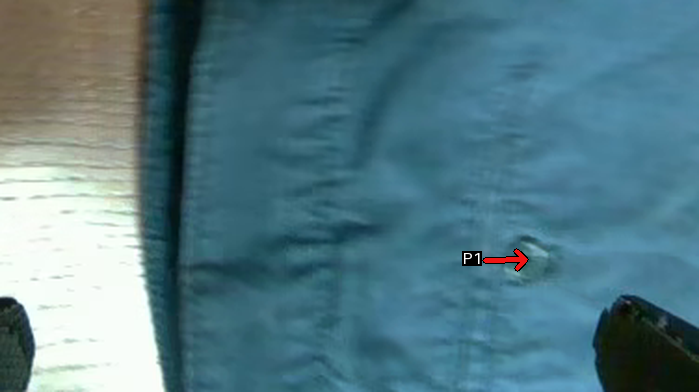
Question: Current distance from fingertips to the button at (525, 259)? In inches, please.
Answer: 5.9 inches.

